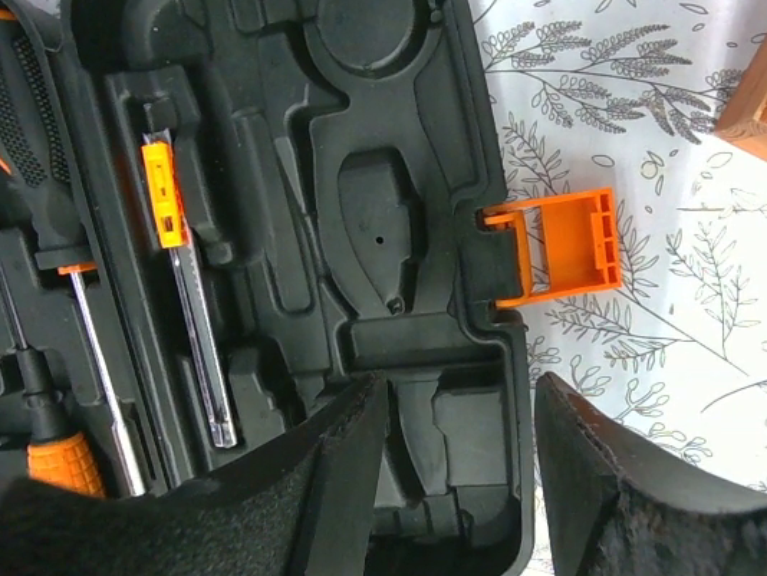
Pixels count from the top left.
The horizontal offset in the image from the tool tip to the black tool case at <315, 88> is 5.1 cm to the left.
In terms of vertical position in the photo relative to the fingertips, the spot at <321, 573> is further down.
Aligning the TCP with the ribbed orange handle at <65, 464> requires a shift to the left.
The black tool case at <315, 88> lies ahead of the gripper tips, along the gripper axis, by 10.6 cm.
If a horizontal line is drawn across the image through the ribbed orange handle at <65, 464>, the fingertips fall above it.
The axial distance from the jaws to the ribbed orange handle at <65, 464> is 2.4 cm.
